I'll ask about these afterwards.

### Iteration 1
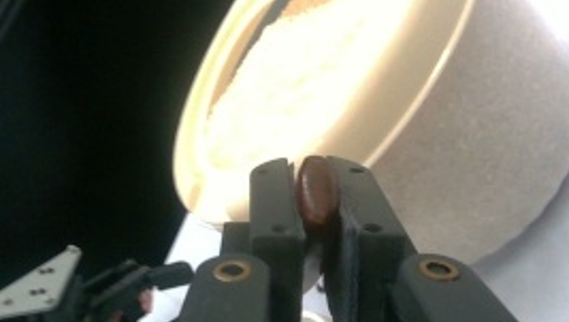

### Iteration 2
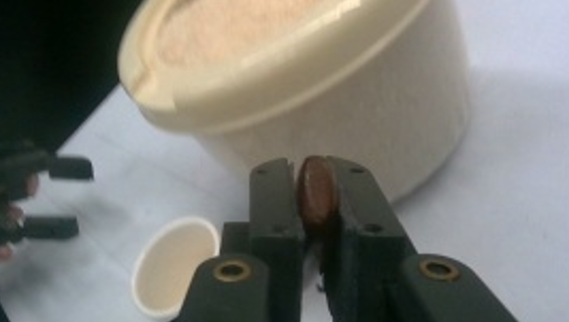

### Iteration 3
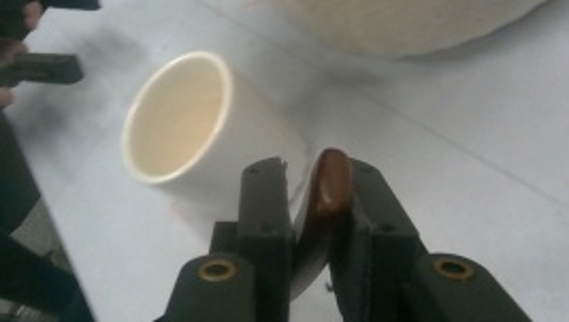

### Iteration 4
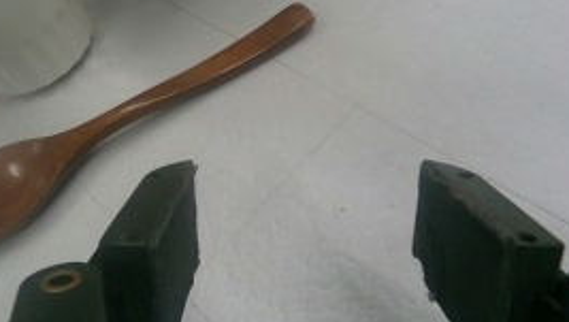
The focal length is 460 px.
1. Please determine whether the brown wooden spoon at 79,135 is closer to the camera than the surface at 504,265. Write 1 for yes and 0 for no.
0
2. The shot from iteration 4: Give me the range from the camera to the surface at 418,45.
Roughly 19 cm.
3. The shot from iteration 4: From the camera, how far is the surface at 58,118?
Roughly 20 cm.
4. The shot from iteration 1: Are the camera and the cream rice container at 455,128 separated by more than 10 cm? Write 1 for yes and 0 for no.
1
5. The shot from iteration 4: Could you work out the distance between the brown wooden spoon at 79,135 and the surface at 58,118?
Roughly 3 cm.
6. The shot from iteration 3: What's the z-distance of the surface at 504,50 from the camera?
Roughly 20 cm.
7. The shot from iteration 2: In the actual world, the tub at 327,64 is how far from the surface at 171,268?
Roughly 17 cm.
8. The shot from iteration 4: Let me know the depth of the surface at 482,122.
Roughly 16 cm.
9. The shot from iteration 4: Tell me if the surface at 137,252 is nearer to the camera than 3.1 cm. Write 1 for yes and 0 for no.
0
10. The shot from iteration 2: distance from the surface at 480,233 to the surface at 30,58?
Roughly 114 cm.
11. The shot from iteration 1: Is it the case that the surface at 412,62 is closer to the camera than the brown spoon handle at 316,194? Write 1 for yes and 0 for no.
0
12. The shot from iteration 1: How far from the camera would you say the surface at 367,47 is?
Roughly 16 cm.
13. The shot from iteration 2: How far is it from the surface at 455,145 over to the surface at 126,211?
Roughly 30 cm.
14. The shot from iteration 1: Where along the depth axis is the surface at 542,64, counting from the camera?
Roughly 21 cm.
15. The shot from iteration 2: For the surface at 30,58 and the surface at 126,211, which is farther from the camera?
The surface at 30,58.
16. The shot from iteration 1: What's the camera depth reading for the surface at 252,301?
Roughly 6 cm.
